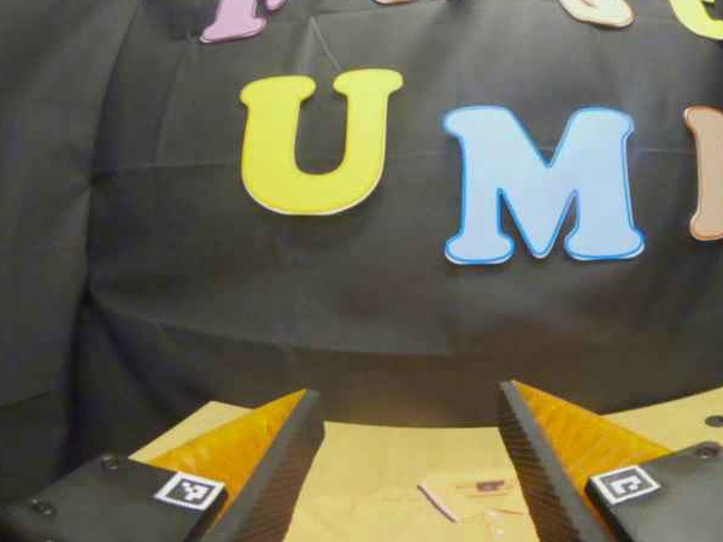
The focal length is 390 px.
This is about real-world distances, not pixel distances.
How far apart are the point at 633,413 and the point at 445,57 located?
0.914 metres

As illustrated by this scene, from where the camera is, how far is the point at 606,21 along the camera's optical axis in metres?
0.528

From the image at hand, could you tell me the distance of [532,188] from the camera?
24.09 inches

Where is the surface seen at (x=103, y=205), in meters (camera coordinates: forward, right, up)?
(0.831, -0.682, 0.160)

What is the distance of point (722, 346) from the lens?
55.9 cm

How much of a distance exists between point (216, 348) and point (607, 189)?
2.832ft

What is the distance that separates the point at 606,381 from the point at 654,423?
15.8 cm

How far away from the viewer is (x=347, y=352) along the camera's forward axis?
72.2cm

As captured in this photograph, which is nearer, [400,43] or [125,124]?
[400,43]

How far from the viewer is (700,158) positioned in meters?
0.512

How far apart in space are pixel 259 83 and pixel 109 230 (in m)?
0.562

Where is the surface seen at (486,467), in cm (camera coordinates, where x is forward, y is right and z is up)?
(54.8, 19.2, -38.6)

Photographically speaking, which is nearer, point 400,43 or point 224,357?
point 400,43

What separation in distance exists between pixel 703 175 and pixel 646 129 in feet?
0.544

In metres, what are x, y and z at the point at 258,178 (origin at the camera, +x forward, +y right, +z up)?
(0.725, -0.208, 0.200)

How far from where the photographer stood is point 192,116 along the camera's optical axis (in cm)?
74.8

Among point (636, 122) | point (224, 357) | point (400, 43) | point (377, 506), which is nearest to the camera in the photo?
point (377, 506)

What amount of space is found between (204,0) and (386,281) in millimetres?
964

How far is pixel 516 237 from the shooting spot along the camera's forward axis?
25.06 inches

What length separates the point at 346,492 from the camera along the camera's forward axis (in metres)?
0.513

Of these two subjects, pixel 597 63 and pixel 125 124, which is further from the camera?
pixel 125 124

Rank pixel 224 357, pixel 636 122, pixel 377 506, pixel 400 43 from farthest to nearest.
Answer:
pixel 224 357
pixel 400 43
pixel 636 122
pixel 377 506

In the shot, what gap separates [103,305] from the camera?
0.857 metres
